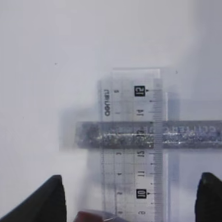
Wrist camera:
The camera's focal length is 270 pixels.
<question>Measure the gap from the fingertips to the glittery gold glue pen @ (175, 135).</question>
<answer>~0.032 m</answer>
